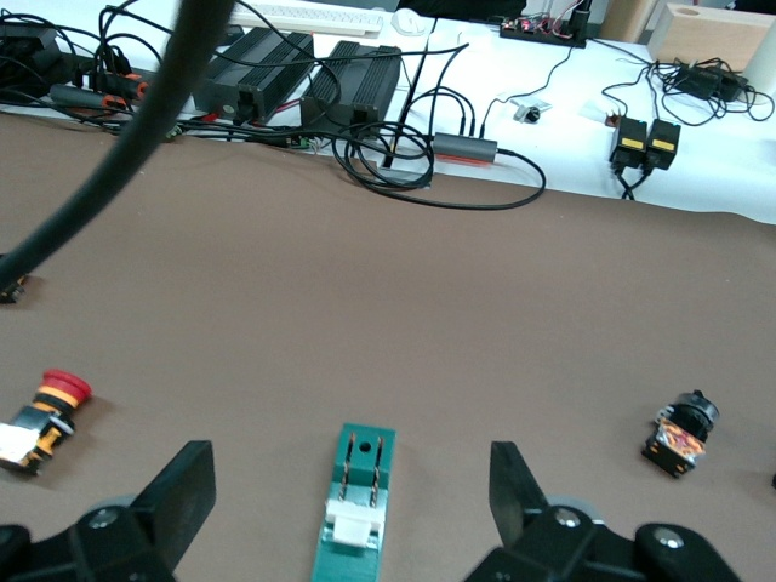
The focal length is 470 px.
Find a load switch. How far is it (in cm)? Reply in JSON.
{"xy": [354, 502], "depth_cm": 32.8}
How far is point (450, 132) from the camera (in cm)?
75.4
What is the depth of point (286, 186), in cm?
62.8
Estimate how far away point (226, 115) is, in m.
0.741
